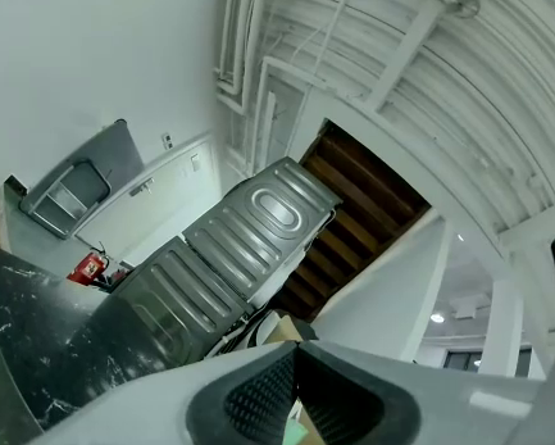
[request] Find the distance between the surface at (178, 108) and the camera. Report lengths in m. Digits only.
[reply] 1.88
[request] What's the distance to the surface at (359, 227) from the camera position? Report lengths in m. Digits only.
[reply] 1.90
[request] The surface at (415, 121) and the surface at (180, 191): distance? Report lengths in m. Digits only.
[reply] 3.01
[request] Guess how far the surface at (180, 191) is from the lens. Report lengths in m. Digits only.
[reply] 2.82
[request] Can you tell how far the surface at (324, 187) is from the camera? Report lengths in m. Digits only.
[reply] 1.19
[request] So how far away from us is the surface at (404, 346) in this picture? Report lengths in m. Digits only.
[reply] 0.76
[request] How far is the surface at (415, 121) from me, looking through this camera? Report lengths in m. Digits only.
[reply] 1.27
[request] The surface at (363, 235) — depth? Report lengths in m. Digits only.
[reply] 1.86
